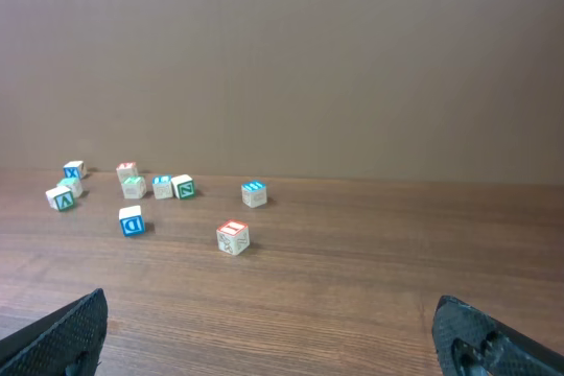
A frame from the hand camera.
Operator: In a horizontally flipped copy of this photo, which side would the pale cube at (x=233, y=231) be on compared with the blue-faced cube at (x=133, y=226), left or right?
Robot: left
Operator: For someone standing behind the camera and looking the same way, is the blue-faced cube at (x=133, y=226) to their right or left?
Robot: left
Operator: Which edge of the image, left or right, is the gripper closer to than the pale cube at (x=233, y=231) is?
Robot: right
